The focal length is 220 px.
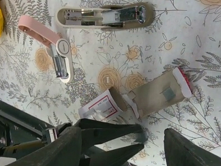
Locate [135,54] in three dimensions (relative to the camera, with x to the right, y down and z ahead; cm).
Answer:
(3.2, -3.6, 28.1)

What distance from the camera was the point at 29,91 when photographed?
430 millimetres

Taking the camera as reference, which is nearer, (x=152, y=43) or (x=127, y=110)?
(x=152, y=43)

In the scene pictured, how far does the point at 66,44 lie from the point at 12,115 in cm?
25.1

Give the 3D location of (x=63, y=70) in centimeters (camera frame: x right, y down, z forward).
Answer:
(-7.1, -1.8, 34.4)

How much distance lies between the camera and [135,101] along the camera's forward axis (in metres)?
0.283

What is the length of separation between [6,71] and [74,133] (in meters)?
0.396

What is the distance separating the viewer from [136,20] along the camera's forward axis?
0.259 meters

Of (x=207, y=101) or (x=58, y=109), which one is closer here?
(x=207, y=101)

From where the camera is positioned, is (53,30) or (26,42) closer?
(53,30)

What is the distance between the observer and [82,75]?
0.341 meters

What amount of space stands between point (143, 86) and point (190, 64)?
64 mm

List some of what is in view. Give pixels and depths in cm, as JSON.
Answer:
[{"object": "pink stapler", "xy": [45, 38], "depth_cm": 31.8}, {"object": "tray", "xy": [161, 94], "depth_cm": 26.5}]

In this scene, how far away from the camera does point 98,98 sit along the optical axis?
304 mm

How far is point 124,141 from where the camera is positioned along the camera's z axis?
12.19 inches

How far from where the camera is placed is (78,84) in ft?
1.146

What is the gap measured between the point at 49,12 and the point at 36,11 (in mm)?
33

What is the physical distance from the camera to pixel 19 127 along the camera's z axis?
47.2 cm
